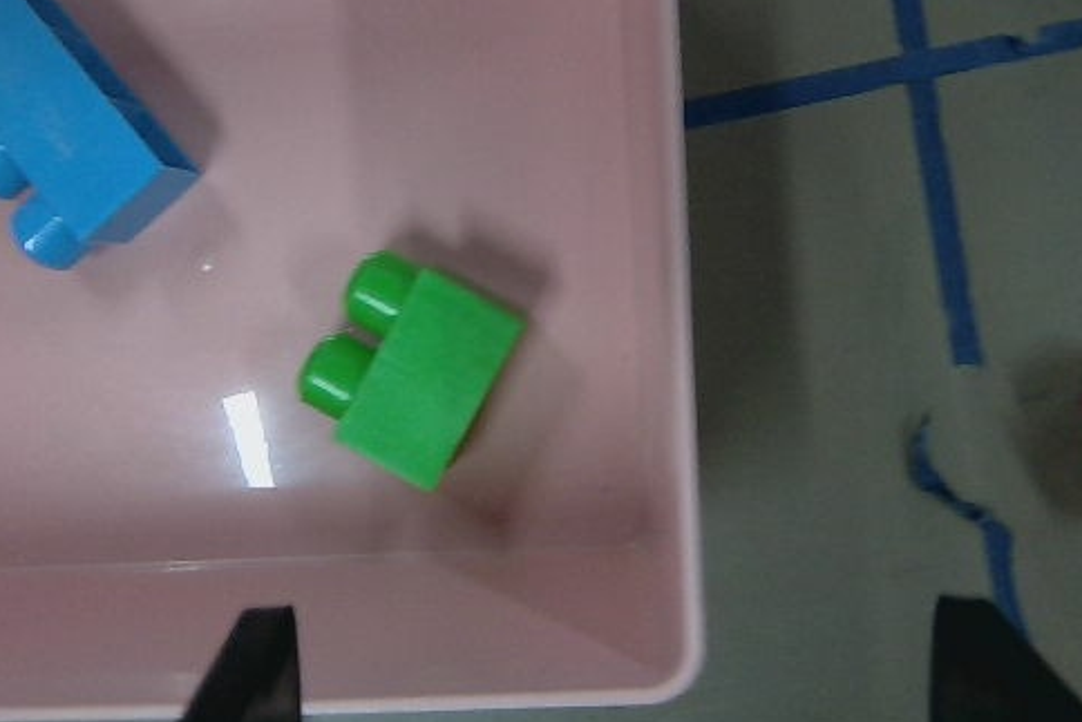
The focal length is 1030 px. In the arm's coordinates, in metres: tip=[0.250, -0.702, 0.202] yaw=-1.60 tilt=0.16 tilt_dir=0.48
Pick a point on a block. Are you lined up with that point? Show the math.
Block: pixel (7, 65)
Going straight down, the gripper lands at: (618, 447)
Offset right in the picture ~ -0.197 m
Offset up in the picture ~ 0.132 m
Picture right, in the arm's axes = (cos(yaw), sin(yaw)) = (cos(-1.60), sin(-1.60)) = (-0.029, -1.000)
Picture up, in the arm's axes = (-sin(yaw), cos(yaw)) = (1.000, -0.029)
Move = offset right * picture right + offset up * picture up = -0.197 * (-0.029, -1.000) + 0.132 * (1.000, -0.029) = (0.138, 0.193) m
Target = tip + move = (0.250, -0.702) + (0.138, 0.193) = (0.388, -0.509) m
Length of the move = sqrt(0.138**2 + 0.193**2) = 0.237 m
Lined up (within 0.02 m)? 0.237 >= 0.02, so no
